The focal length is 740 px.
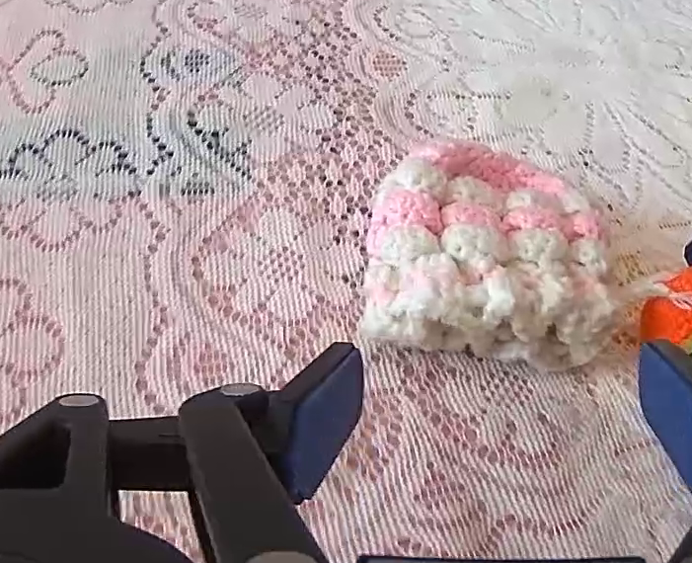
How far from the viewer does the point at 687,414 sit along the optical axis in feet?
0.342

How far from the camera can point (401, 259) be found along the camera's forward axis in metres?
0.233

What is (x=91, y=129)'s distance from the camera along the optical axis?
0.286m

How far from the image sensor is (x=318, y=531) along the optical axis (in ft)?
0.669

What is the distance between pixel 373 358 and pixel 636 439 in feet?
0.304

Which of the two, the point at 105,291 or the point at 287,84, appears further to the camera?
the point at 287,84

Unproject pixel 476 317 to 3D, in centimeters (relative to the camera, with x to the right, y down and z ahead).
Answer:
(4.0, 1.1, 22.4)

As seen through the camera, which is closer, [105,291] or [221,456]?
[221,456]

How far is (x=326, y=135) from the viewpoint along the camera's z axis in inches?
11.89

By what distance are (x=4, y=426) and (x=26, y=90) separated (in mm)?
155

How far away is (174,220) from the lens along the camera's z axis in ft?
0.869

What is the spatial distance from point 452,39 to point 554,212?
5.83 inches

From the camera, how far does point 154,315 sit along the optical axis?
24.1 centimetres

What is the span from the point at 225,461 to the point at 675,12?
45.3 cm

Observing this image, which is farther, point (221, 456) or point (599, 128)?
point (599, 128)

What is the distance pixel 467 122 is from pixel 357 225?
0.084 meters

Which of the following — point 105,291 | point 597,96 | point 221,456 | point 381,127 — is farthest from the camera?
point 597,96

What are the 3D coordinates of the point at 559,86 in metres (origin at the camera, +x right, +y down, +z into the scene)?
(0.106, -0.098, 0.350)

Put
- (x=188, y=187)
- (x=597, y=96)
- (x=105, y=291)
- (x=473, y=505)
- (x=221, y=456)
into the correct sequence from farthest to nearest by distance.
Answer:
1. (x=597, y=96)
2. (x=188, y=187)
3. (x=105, y=291)
4. (x=473, y=505)
5. (x=221, y=456)

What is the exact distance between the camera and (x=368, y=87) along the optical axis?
12.87 inches

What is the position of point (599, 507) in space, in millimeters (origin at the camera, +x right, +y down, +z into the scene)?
(77, 74, 217)

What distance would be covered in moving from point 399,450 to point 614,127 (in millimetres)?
204

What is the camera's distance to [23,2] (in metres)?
0.329
